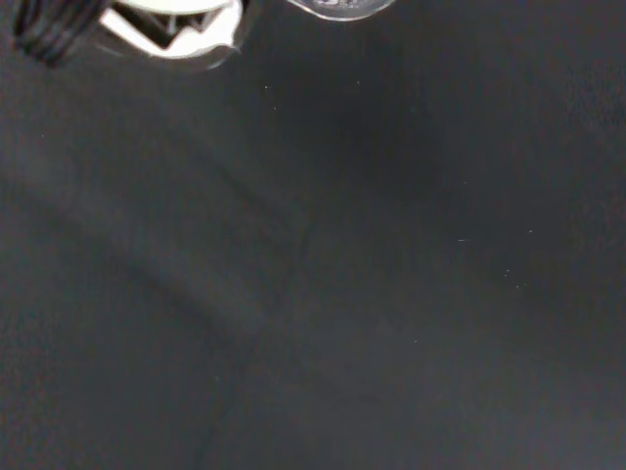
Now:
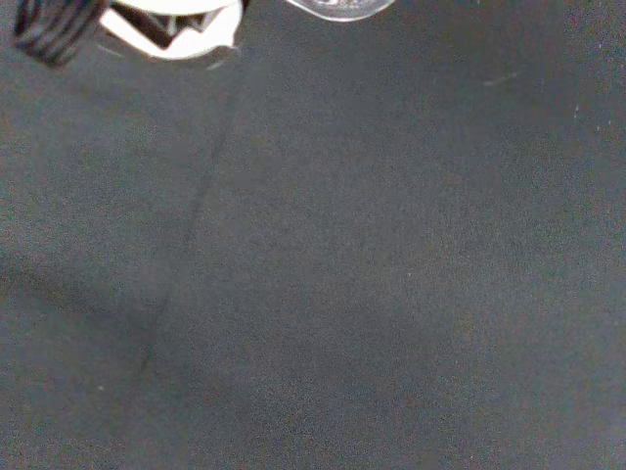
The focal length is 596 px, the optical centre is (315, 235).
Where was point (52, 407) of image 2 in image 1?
[192, 378]
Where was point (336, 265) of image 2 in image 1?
[356, 334]
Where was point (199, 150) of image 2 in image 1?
[295, 239]
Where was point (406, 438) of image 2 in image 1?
[372, 453]
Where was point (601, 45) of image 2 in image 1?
[534, 230]
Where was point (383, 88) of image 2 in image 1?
[404, 226]
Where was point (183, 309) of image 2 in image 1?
[269, 338]
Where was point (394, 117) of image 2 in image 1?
[406, 247]
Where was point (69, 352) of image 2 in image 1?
[207, 347]
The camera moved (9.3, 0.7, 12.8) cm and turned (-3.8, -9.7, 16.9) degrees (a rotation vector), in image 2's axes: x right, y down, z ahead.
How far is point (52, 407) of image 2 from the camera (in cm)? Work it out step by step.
Match in image 1: (192, 378)
Lens distortion: small
Without the rotation = (192, 378) rotated by (3.8, 9.7, -16.9) degrees = (334, 350)
Shift in x = 334 − 52 = 282 px
Pixels from centre = 334 − 315 = 19 px
Depth = (focal length × move right − pixels from centre × move ahead) ÷ shift = (596 × 9.3 − 19 × 12.8) ÷ 282 = (5542.8 − 243.2) ÷ 282 = 5299.6 ÷ 282 = 18.8 cm
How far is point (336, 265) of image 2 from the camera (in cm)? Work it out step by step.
Match in image 1: (356, 334)
Lens distortion: small
Without the rotation = (356, 334) rotated by (3.8, 9.7, -16.9) degrees = (480, 265)
Shift in x = 480 − 336 = 144 px
Pixels from centre = 480 − 315 = 165 px
Depth = (focal length × move right − pixels from centre × move ahead) ÷ shift = (596 × 9.3 − 165 × 12.8) ÷ 144 = (5542.8 − 2112) ÷ 144 = 3430.8 ÷ 144 = 23.8 cm
